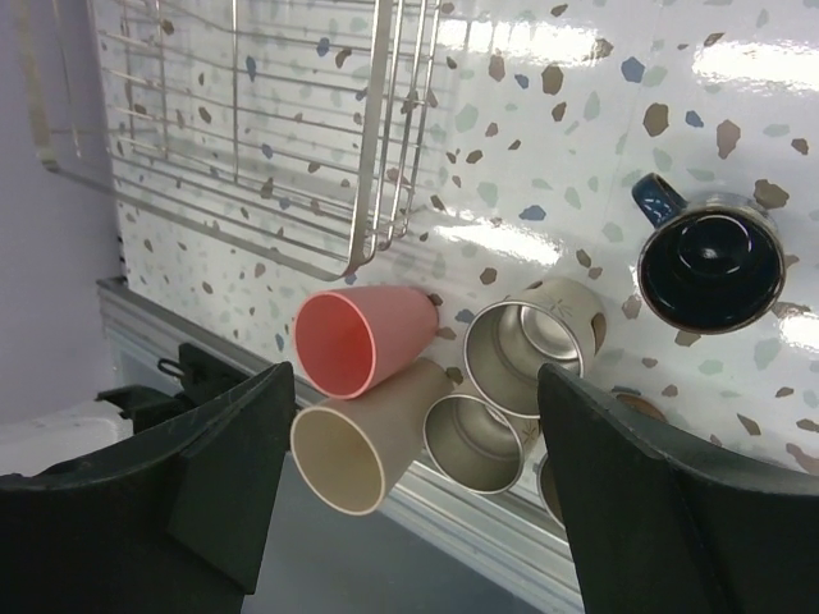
Q1. Tell me the sideways distance I'd have to cover to line up with the rack near (262, 131). In m, please.
A1. 0.147 left

Q2. Looking down the gripper's axis, how far ahead of the tips is the rack near (262, 131), in m? Just the number.
A2. 0.354

Q3. How far off is the pink cup near (356, 335) from the hand's fingertips, in m? Just the number.
A3. 0.264

